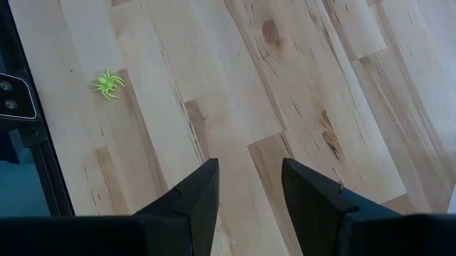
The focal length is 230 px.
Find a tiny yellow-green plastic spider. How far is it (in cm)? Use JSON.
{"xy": [109, 82], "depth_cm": 23.8}
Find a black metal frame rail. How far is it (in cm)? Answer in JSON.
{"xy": [28, 135], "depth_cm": 23.0}
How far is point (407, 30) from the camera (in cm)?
24.4
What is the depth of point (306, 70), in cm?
24.0
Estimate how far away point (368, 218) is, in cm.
5.6
